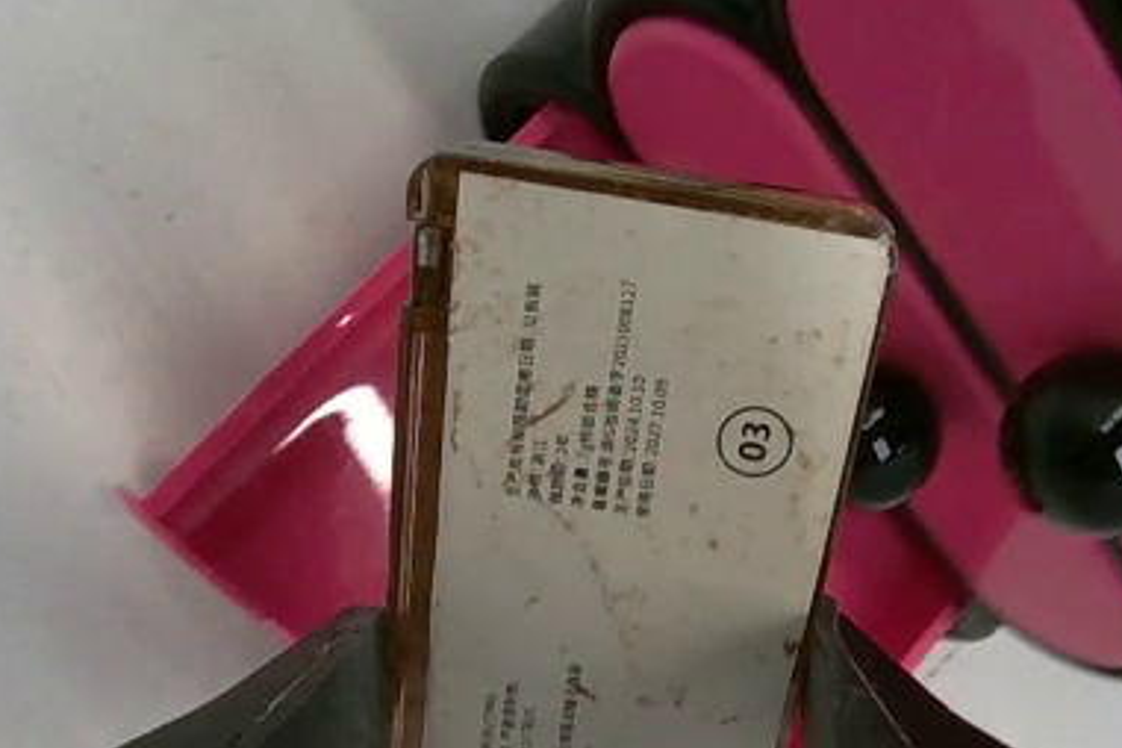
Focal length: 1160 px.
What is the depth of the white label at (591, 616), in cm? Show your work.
Real size ≈ 4.3 cm
Opposite edges: (435, 591), (795, 650)
Size in pixels = sqrt((795 - 435)^2 + (650 - 591)^2) = 365 px
Distance from the camera = focal length * real size / size in pixels = 1160 * 4.3 / 365 = 13.7 cm
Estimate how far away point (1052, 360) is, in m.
0.187
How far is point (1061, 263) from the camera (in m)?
0.175
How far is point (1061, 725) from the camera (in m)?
0.405
